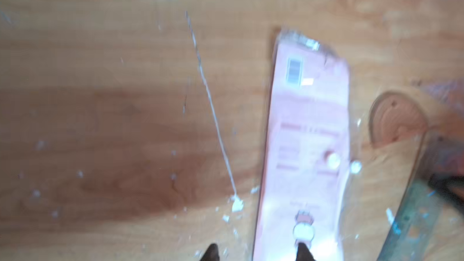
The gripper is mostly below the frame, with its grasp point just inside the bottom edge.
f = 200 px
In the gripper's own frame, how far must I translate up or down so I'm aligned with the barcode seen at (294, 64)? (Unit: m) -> Move 0.06m up.
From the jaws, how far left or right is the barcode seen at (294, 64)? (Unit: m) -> 0.04m right or so.
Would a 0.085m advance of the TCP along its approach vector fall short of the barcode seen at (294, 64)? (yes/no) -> yes
